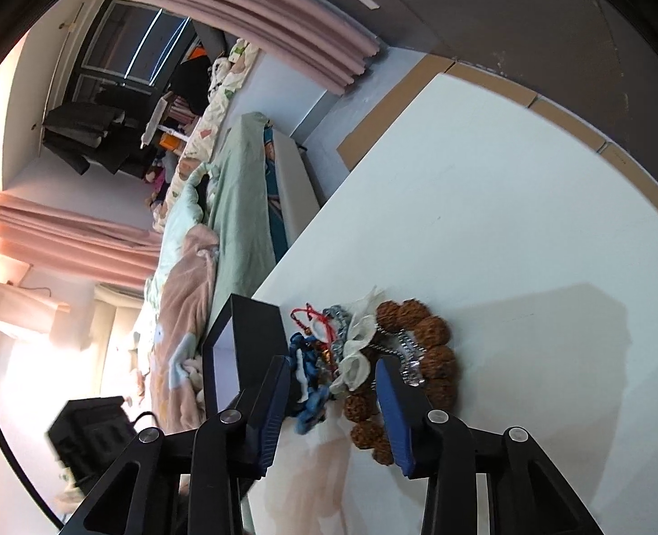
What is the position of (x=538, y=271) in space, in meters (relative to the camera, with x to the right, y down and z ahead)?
(0.103, -0.001, 0.109)

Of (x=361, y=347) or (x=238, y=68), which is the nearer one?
(x=361, y=347)

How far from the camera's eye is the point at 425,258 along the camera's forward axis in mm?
171

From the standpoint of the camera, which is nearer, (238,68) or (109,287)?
(238,68)

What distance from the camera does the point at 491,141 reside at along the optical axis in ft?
0.479

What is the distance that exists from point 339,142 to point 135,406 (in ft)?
6.303

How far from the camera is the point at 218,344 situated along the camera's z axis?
0.316 meters

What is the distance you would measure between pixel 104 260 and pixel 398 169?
2434 millimetres

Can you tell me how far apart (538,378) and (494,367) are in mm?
25

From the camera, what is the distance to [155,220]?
1.839m

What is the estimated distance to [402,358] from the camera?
150 millimetres

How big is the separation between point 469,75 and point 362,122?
1.846 ft

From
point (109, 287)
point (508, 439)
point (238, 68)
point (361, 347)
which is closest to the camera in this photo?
point (508, 439)

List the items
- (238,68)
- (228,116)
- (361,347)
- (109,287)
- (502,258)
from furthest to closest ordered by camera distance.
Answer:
(109,287)
(228,116)
(238,68)
(361,347)
(502,258)

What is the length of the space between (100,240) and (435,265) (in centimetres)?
227.4

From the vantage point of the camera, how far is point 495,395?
0.352 feet

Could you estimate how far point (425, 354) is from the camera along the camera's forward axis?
134mm

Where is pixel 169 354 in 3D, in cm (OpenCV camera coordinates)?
(-32.6, 17.0, 48.0)

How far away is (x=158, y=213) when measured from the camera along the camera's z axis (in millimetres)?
1839

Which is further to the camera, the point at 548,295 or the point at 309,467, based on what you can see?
the point at 309,467

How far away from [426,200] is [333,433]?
183 millimetres

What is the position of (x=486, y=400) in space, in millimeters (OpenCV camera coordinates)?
(79, 64, 110)

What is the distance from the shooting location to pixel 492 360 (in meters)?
0.116
